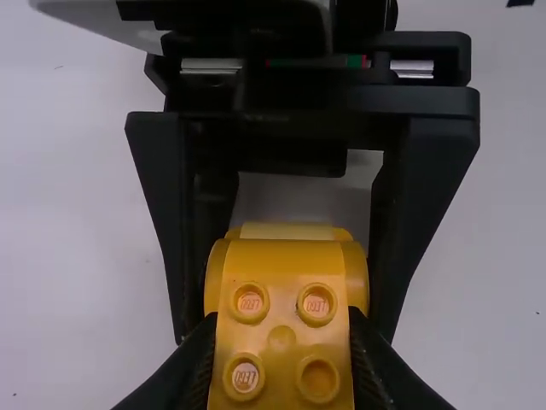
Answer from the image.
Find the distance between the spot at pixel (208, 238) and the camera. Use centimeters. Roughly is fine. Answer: 13 centimetres
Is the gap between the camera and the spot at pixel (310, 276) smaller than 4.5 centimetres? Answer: no
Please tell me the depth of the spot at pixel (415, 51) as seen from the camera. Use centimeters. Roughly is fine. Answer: 9 centimetres
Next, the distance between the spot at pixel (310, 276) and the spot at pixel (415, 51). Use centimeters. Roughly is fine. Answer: 7 centimetres
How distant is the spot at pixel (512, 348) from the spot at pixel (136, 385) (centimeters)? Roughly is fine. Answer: 14 centimetres
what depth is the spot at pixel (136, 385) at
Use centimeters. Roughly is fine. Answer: 12 centimetres
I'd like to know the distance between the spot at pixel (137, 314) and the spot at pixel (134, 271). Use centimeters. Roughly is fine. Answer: 2 centimetres
